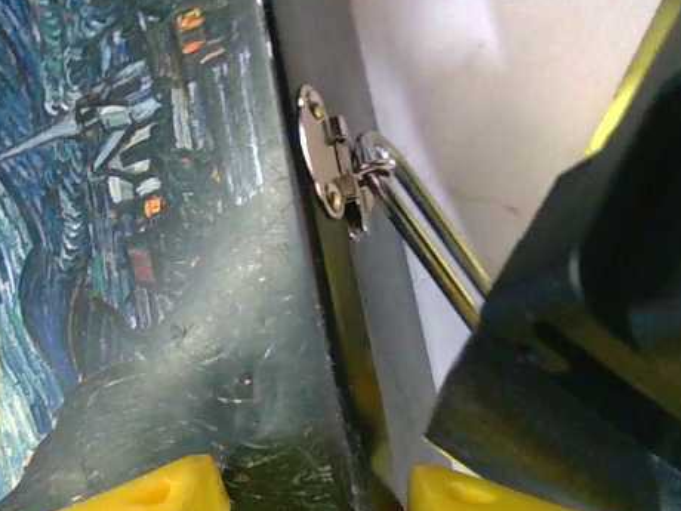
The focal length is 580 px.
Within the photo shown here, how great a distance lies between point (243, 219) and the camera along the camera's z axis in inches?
4.03

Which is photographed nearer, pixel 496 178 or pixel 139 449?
pixel 139 449

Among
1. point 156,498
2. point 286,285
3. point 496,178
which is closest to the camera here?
point 156,498

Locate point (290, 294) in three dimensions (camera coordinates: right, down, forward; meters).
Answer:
(-0.009, 0.007, 0.099)

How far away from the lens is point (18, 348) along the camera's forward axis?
0.376ft

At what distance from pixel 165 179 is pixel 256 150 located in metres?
0.019

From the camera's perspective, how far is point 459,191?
0.165 m

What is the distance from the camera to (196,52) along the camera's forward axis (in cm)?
10.8

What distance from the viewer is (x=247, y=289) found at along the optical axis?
0.332 feet

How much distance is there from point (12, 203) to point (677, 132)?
4.53 inches

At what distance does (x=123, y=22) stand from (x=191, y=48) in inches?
0.64

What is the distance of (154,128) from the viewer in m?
0.109

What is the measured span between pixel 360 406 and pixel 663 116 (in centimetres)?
6.2

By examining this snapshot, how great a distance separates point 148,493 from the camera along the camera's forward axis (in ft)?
0.264

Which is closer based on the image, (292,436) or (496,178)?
(292,436)

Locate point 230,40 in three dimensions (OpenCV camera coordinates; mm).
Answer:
(-20, -39, 106)

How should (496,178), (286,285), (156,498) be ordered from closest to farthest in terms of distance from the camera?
(156,498), (286,285), (496,178)

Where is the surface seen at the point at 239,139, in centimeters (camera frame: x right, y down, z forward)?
(-1.8, -2.0, 10.4)

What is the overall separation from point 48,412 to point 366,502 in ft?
0.219

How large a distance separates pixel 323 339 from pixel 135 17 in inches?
2.82

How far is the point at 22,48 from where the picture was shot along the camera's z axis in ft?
0.382

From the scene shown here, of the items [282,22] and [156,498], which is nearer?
[156,498]

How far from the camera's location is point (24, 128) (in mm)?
116
